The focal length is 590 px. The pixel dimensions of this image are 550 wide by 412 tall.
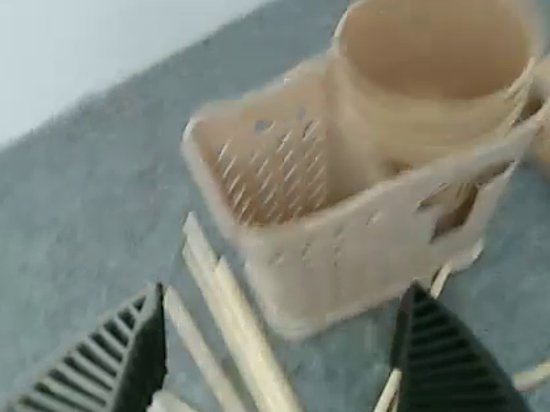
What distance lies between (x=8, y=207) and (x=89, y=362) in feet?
1.17

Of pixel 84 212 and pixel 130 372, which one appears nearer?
pixel 130 372

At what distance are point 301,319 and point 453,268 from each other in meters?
0.10

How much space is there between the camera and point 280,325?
35.1 centimetres

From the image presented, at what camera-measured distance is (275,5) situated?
0.47 metres

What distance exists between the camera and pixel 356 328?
13.96 inches

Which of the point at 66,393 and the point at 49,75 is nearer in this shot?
the point at 66,393

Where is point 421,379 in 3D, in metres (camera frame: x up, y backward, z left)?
(-0.027, -0.097, -0.023)

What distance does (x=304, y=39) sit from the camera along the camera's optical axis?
456mm

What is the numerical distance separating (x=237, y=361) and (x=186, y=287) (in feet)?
0.19

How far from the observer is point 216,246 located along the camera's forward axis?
1.284 ft

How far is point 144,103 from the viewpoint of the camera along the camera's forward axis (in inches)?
17.46

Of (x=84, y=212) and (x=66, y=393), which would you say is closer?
(x=66, y=393)

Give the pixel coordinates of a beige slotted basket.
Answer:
(352,236)

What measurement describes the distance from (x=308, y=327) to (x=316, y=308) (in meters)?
0.03

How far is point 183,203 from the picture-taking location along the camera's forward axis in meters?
0.41

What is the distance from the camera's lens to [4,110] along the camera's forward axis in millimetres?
453

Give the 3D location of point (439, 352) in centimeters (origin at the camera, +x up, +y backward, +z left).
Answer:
(-2.4, -10.3, -2.7)
